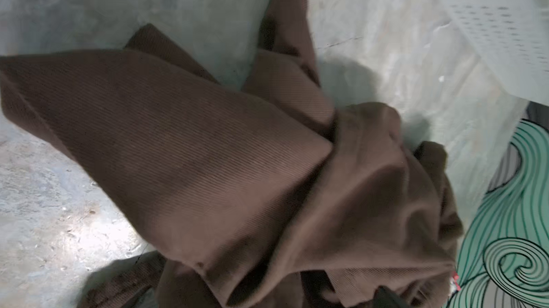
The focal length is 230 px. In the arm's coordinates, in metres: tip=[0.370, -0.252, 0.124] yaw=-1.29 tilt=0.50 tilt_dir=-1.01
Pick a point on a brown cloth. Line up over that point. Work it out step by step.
Brown cloth: at (290, 209)
Going straight down, the gripper lands at: (224, 234)
Gap right in the picture ≈ 0.046 m
Gap up in the picture ≈ 0.002 m
Picture right, in the arm's axes = (cos(yaw), sin(yaw)) = (cos(-1.29), sin(-1.29)) = (0.277, -0.961)
Picture up, in the arm's axes = (-sin(yaw), cos(yaw)) = (0.961, 0.277)
Move = gap right · picture right + gap up · picture up = 0.046 · (0.277, -0.961) + 0.002 · (0.961, 0.277) = (0.015, -0.044) m
Goal = tip + move = (0.370, -0.252) + (0.015, -0.044) = (0.385, -0.296) m
Distance to move = √(0.015² + (-0.044)²) = 0.046 m
Lined up before the move (within 0.02 m)? 0.046 ≥ 0.02, so no
